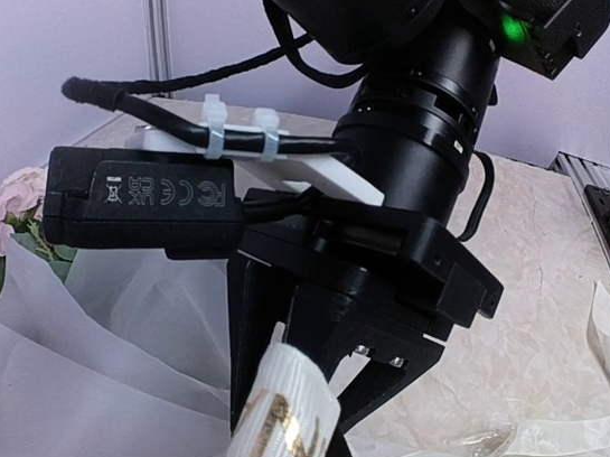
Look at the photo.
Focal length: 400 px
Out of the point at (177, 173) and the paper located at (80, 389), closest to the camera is the point at (177, 173).
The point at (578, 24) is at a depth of 122 millimetres.
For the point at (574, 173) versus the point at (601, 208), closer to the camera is the point at (601, 208).
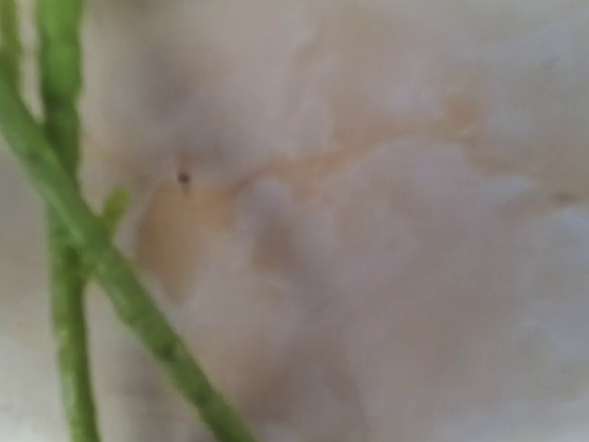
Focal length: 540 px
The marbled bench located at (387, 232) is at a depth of 94 millimetres.
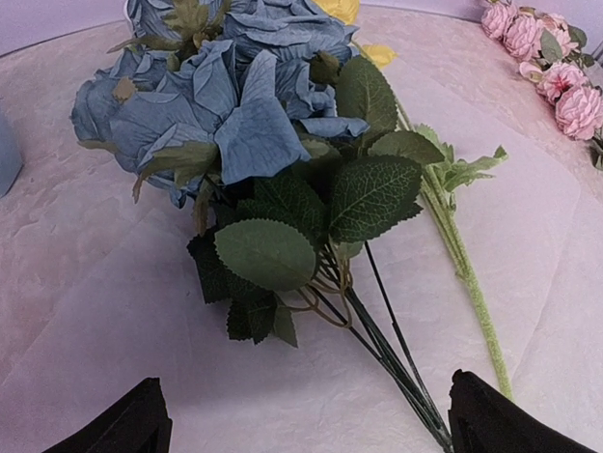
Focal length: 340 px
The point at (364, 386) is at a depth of 183 millimetres.
